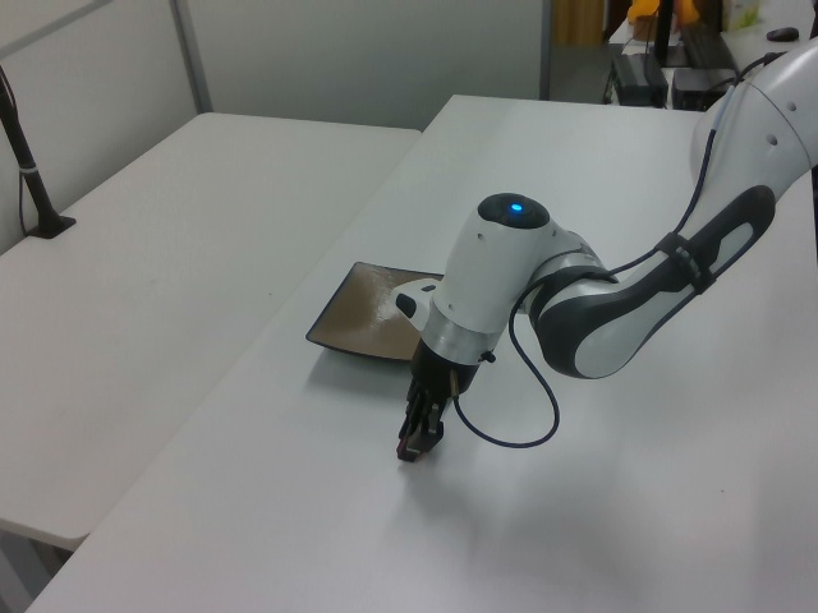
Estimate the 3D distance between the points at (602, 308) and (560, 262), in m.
0.082
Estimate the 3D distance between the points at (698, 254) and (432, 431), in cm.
33.8
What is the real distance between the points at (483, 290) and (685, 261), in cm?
19.2
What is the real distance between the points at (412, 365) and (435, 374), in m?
0.037
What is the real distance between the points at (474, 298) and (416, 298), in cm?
8.8
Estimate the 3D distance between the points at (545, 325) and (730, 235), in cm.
19.0
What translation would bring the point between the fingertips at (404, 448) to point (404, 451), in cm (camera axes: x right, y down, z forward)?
0.0, -0.3, -3.2
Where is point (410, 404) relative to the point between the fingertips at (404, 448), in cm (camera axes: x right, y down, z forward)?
0.8, -5.9, -2.6
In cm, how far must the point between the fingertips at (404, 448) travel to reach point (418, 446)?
6.9
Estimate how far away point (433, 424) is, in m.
0.873
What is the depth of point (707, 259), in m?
0.730
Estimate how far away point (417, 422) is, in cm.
91.6
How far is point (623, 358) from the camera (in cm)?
75.3
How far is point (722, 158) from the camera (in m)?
0.735
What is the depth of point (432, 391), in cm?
86.7
